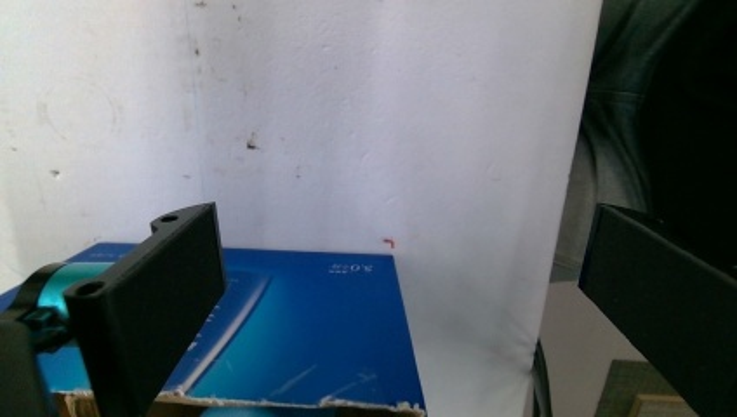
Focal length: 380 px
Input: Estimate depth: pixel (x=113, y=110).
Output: 27.9 centimetres
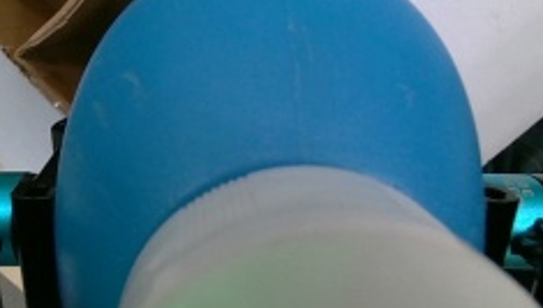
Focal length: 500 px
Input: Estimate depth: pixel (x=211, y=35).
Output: 9.0 centimetres
